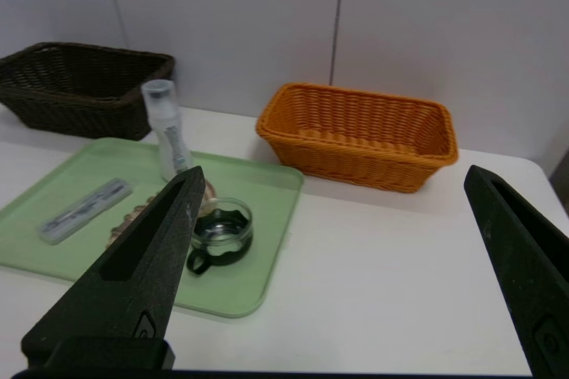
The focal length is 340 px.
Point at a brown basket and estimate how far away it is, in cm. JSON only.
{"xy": [340, 122], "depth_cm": 63.1}
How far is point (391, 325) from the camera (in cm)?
36.4
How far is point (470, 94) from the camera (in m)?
0.575
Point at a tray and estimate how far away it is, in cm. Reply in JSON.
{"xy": [225, 293], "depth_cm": 38.3}
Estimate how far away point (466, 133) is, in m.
0.620
